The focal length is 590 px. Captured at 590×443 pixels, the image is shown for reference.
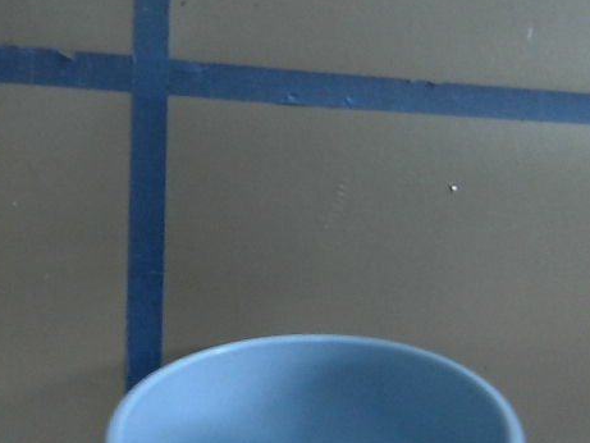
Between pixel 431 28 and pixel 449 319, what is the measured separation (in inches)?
3.44

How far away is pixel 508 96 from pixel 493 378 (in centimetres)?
8.8

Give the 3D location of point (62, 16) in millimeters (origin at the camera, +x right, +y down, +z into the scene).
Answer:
(-60, -53, 150)

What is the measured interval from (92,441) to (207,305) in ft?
0.157

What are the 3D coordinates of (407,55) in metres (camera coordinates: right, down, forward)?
(0.033, -0.049, 0.178)

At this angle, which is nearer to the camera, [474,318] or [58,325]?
[58,325]

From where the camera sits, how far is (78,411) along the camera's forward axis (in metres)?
0.155

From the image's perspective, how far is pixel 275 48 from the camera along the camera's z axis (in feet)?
0.547

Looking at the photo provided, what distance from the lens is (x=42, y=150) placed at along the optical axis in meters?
0.150

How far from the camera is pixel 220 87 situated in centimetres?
16.3

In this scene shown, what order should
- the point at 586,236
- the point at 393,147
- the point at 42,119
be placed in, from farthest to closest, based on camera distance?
the point at 586,236 → the point at 393,147 → the point at 42,119

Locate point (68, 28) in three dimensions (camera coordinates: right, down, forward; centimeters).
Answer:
(-5.9, -5.0, 15.1)

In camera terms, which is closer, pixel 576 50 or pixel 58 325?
pixel 58 325

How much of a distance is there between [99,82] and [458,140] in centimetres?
10.6

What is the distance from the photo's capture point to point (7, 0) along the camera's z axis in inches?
5.77

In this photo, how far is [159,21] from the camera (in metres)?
0.157

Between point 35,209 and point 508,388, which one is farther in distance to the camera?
point 508,388

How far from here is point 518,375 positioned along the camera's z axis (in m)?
0.193

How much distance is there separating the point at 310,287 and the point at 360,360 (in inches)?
1.04

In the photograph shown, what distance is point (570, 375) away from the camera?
198 millimetres

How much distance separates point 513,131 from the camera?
0.189 meters

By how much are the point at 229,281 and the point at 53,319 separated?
4.8cm

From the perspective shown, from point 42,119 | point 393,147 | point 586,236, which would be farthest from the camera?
point 586,236
